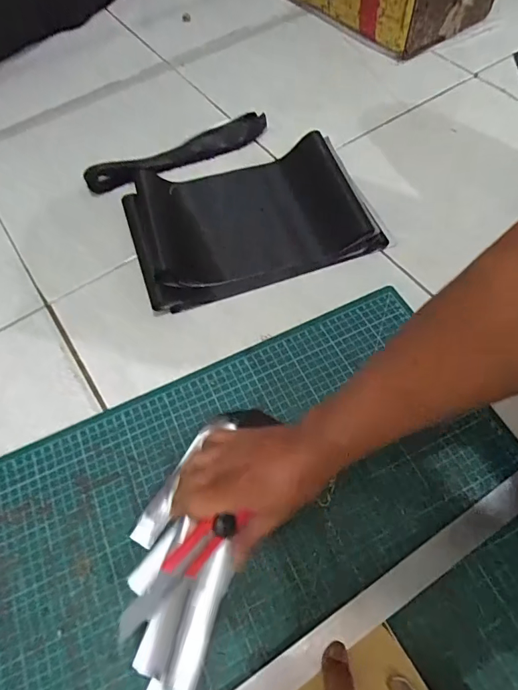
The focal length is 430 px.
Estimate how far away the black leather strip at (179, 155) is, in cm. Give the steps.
Edges: (85, 184), (266, 123)
True size ≈ 29.5 cm
Apparent size = √((266 − 85)² + (184 − 123)²) = 191 px
Distance from the camera = focal length × true size / apparent size = 430 × 29.5 / 191 = 66.4 cm
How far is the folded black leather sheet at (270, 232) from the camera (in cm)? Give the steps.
Edges: (135, 252), (354, 189)
True size ≈ 31.3 cm
Apparent size = √((354 − 135)² + (252 − 189)²) = 228 px
Distance from the camera = focal length × true size / apparent size = 430 × 31.3 / 228 = 59.0 cm
